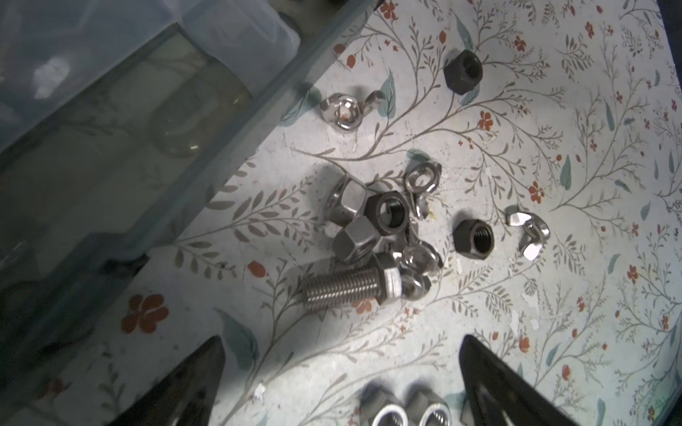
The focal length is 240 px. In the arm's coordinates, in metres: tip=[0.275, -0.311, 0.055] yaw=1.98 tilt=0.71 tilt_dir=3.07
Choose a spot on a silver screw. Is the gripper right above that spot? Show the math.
Silver screw: at (330, 290)
Going straight down, the gripper lands at: (316, 323)
Error right in the picture ~ 0.003 m
Error up in the picture ~ 0.017 m
Picture right, in the arm's axes = (cos(yaw), sin(yaw)) = (cos(1.98), sin(1.98)) = (-0.398, 0.917)
Picture up, in the arm's axes = (-sin(yaw), cos(yaw)) = (-0.917, -0.398)
Move = error right * picture right + error up * picture up = 0.003 * (-0.398, 0.917) + 0.017 * (-0.917, -0.398) = (-0.017, -0.004) m
Goal = tip + move = (0.275, -0.311) + (-0.017, -0.004) = (0.258, -0.315) m
Distance to move = sqrt((-0.017)**2 + (-0.004)**2) = 0.017 m
Lined up (within 0.02 m)? 0.017 < 0.02, so yes
